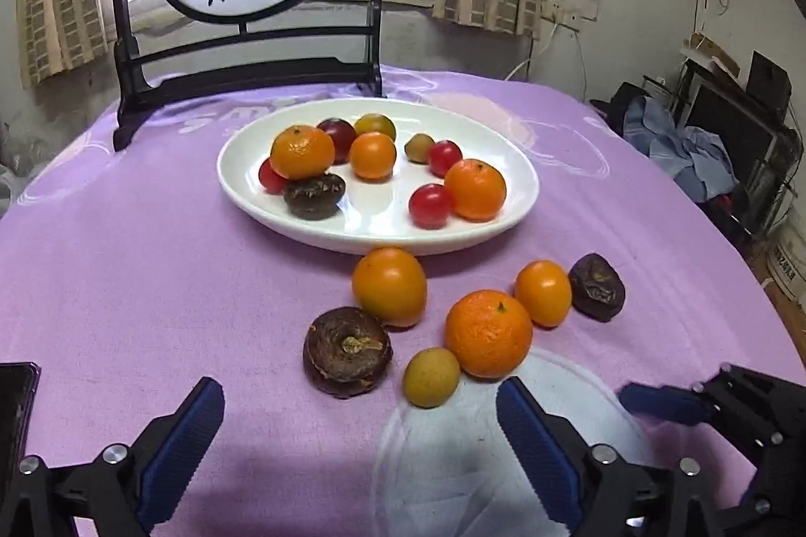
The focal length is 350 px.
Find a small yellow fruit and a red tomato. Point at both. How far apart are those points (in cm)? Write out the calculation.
Small yellow fruit: at (431, 376), depth ~ 14.5 cm
Red tomato: at (428, 205), depth ~ 21.6 cm
Offset across the image ~ 9.1 cm
Depth offset = 21.6 - 14.5 = 7.1 cm
Distance = sqrt(offset across the image**2 + depth offset**2) = sqrt(9.1**2 + 7.1**2) = 11.5 cm
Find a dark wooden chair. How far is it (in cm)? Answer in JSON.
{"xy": [247, 77], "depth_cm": 39.3}
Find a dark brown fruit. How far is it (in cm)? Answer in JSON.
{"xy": [348, 350], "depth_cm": 15.4}
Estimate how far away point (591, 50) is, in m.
0.868
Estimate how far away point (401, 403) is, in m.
0.155
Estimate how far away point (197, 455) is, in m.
0.088
